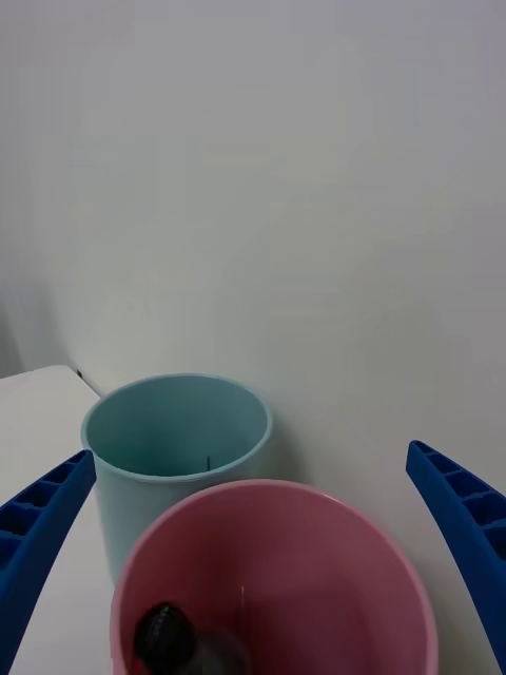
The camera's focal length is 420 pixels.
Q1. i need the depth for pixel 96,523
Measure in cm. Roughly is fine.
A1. About 53 cm.

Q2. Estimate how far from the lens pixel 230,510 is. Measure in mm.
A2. It's 295 mm away.

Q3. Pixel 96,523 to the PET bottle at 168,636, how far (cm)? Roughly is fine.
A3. roughly 35 cm

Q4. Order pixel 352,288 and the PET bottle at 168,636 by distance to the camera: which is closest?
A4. It looks like the PET bottle at 168,636 is nearer.

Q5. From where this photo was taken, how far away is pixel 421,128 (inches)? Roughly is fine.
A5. Looks like 10 in.

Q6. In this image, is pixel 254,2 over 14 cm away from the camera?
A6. Yes.

